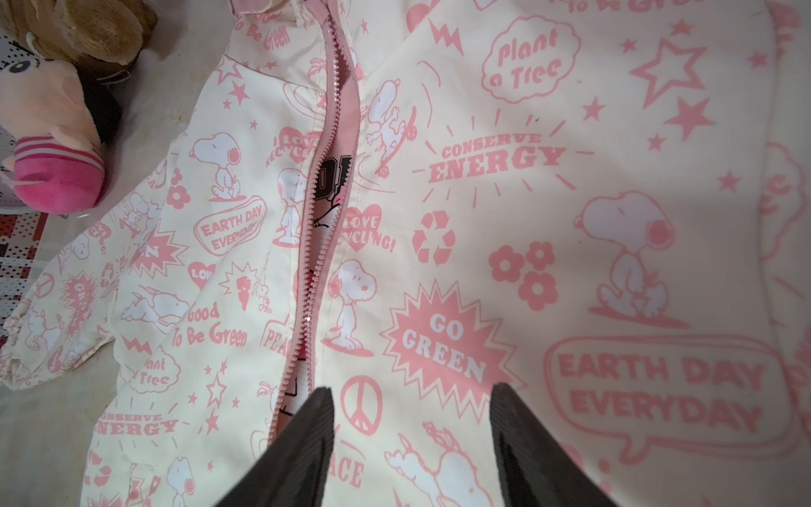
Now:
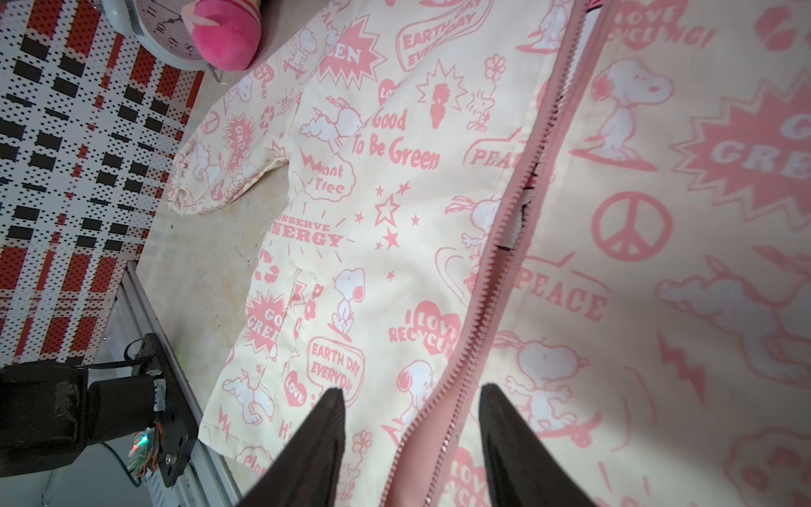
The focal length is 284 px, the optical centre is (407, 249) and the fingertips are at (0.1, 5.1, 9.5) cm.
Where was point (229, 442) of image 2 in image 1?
out of view
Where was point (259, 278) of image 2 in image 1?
[88, 482]
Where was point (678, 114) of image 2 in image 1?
[382, 306]
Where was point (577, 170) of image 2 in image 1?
[326, 358]
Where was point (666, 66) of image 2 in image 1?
[374, 265]
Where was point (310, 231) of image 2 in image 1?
[140, 424]
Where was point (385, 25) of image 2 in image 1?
[179, 222]
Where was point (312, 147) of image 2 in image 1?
[137, 330]
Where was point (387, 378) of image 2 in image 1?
out of view
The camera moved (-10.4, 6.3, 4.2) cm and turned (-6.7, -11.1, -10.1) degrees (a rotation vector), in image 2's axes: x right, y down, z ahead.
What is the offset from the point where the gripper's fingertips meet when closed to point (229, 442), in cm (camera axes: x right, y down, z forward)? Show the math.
In image 1: out of view, so can't triangulate
Estimated depth ≈ 25.5 cm
Right of the camera ≈ -16.1 cm
Down from the camera ≈ 16.3 cm
Offset = (right, down, depth) - fingertips = (-16.1, 16.3, 25.5) - (0.1, 5.1, 9.5) = (-16.2, 11.2, 16.0) cm
Would the fingertips close on that exact spot? no
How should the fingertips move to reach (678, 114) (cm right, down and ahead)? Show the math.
In image 1: (382, 306)
Lens distortion: small
With the camera's turn undone = (382, 306) rotated by (6.7, 11.1, 10.1) degrees = (430, 272)
Shift in x = 430 - 678 = -248 px
Pixels from centre = 430 - 407 = 23 px
Depth = (focal length · move right - pixels from centre · move ahead) / shift = (284 · (-10.4) - 23 · 4.2) / (-248) = (-2953.6 - 96.6) / (-248) = -3050.2 / (-248) = 12.3 cm
Right of the camera ≈ 11.7 cm
Down from the camera ≈ -5.4 cm
Offset = (right, down, depth) - fingertips = (11.7, -5.4, 12.3) - (0.1, 5.1, 9.5) = (11.6, -10.5, 2.8) cm
Would the fingertips close on that exact spot? no
